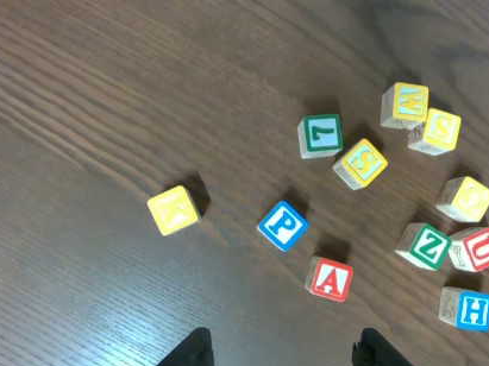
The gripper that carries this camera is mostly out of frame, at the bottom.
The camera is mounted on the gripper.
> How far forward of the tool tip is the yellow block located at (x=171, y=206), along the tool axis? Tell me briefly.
Roughly 0.201 meters ahead of the tips.
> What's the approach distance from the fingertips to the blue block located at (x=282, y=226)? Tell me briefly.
Approx. 0.202 meters.
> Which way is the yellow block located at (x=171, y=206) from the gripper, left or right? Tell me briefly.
Hmm, left.
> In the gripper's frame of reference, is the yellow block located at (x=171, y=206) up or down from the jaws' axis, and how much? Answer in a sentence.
The gripper should go 0.054 meters down.
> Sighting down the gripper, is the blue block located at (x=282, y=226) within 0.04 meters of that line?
Nope.
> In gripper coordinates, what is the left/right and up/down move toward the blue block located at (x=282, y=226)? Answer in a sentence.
It's 0.001 meters right and 0.072 meters down.
